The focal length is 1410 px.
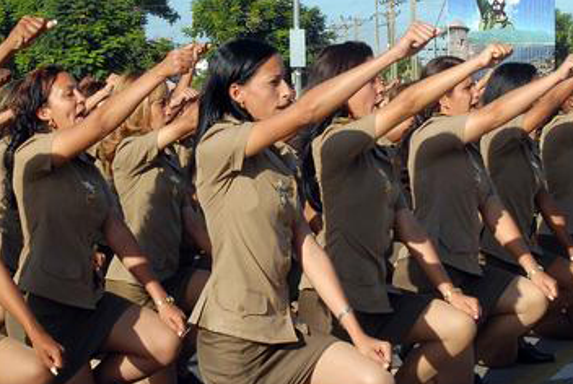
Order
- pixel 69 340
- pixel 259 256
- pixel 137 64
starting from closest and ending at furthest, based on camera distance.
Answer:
pixel 259 256 < pixel 69 340 < pixel 137 64

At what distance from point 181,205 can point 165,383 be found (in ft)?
3.41

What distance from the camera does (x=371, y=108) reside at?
664cm

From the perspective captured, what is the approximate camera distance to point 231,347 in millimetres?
5482

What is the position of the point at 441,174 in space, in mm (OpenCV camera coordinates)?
(840, -92, 7668)

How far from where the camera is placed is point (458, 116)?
753 cm

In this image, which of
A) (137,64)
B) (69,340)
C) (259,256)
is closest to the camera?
(259,256)

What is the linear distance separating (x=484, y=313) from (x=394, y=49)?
9.46ft

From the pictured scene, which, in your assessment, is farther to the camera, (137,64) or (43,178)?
(137,64)

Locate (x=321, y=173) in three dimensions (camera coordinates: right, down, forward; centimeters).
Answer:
(16, -9, 655)

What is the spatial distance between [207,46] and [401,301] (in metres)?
1.58

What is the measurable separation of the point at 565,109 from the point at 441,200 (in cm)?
290

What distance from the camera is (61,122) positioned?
6.81 m

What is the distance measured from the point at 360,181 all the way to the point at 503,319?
5.62ft

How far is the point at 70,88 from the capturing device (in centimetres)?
683

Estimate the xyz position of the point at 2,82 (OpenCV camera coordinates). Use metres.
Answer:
(-1.73, -0.67, 8.53)

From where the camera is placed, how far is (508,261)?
27.1ft

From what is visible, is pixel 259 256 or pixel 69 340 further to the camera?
pixel 69 340

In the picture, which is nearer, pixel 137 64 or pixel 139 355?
pixel 139 355

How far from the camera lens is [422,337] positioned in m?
6.77

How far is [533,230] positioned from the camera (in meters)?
8.97

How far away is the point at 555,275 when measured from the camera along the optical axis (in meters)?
9.01

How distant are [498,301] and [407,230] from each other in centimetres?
109
